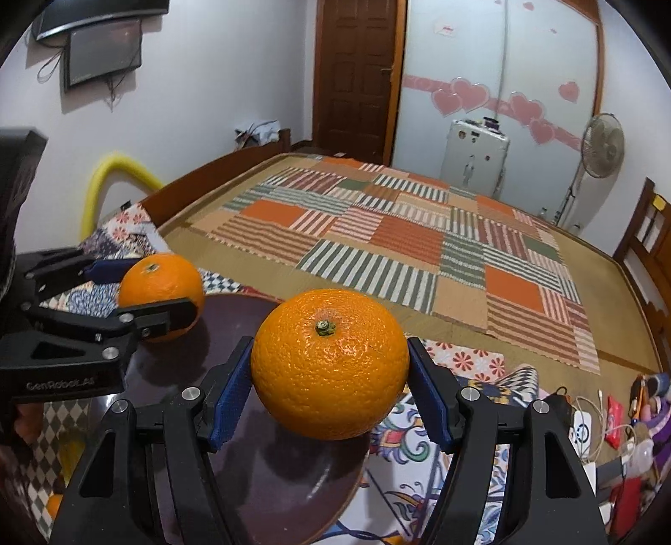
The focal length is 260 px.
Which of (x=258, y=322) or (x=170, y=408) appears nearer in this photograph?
(x=170, y=408)

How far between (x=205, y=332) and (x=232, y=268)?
38.1cm

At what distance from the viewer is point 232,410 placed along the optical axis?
2.92 inches

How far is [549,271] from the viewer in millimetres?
610

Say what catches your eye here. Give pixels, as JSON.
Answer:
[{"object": "yellow foam tube", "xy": [113, 162]}]

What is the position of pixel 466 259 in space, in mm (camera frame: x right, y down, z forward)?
(336, -34, 610)

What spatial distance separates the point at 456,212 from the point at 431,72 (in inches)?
50.24

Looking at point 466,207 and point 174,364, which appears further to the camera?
point 466,207

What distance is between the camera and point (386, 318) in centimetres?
10.0

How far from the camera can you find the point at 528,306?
49.4 cm

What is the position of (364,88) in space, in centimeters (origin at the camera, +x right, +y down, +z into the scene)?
(28.0, -171.6, 199.4)

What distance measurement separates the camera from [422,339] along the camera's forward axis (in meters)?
0.42

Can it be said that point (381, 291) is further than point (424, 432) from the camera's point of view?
Yes

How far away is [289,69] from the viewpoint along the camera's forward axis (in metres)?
1.82

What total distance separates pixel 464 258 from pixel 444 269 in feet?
0.31

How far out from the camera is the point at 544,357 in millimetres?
386

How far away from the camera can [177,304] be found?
122mm

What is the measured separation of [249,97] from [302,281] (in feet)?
5.82
